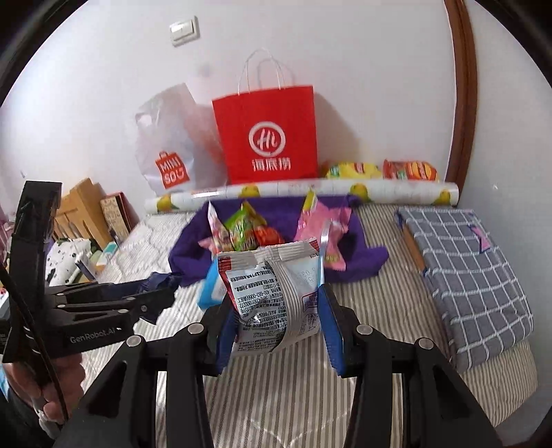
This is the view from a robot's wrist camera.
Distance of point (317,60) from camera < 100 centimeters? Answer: Yes.
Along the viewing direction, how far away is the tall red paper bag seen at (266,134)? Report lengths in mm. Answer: Roughly 445 millimeters.
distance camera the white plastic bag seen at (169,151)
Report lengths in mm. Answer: Roughly 453 millimeters.
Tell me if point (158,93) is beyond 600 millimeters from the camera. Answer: No.
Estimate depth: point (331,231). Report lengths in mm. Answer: Roughly 299 millimeters.
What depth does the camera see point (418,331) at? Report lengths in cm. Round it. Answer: Roughly 23 centimeters.
